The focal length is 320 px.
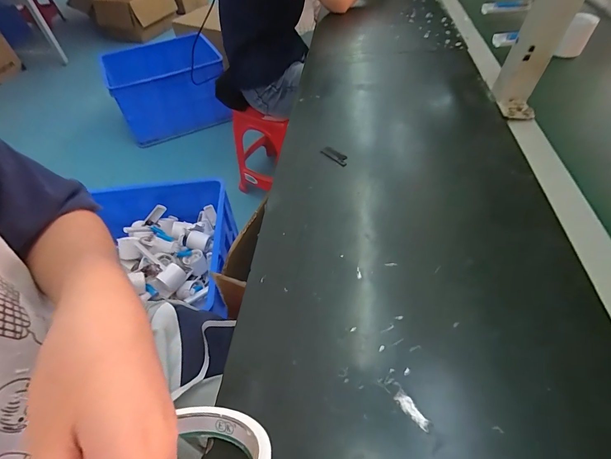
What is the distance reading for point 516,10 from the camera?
0.652 m

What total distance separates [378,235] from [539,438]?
191 mm

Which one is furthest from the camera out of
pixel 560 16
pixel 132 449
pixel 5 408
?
pixel 560 16

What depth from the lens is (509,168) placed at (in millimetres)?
381

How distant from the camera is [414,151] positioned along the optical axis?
1.410 feet

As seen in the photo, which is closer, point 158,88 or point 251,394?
point 251,394

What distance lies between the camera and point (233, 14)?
0.962 m

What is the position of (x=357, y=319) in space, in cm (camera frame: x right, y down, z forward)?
(4.4, 7.6, 27.2)

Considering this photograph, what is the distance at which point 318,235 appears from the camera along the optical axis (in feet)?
1.103

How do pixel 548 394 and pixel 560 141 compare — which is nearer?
pixel 548 394

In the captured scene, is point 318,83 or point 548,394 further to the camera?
point 318,83

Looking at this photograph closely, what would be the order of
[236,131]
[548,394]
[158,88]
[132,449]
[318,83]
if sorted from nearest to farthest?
[132,449] → [548,394] → [318,83] → [236,131] → [158,88]

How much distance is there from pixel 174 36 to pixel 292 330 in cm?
280.2

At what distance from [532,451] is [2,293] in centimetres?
34.6

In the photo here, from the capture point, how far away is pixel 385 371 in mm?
244

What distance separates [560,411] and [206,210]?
1053 millimetres

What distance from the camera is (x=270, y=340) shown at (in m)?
0.269

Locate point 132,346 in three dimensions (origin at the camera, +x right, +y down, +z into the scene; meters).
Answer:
(-0.091, 0.062, 0.169)

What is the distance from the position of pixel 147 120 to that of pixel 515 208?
1965 mm

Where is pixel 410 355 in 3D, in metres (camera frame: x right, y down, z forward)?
(0.082, 0.098, 0.250)

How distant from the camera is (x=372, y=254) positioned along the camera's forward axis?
0.310 m

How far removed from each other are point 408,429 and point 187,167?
6.679 feet

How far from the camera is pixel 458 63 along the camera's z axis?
1.876 feet
